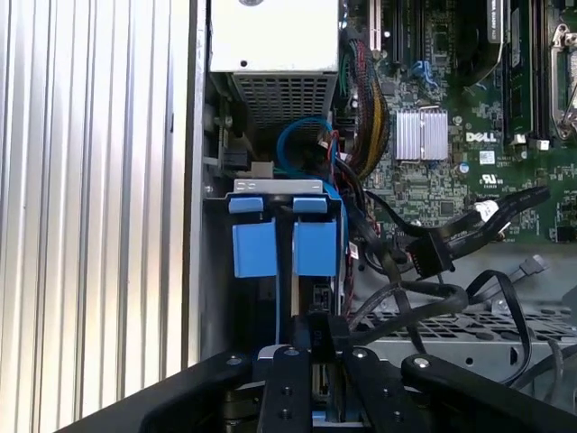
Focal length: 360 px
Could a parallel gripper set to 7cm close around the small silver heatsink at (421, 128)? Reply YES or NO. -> YES.
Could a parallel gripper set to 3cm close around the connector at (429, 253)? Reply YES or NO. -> YES.
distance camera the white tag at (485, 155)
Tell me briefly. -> About 30.7cm.
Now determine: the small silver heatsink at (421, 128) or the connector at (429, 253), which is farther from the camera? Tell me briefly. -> The small silver heatsink sits farther back.
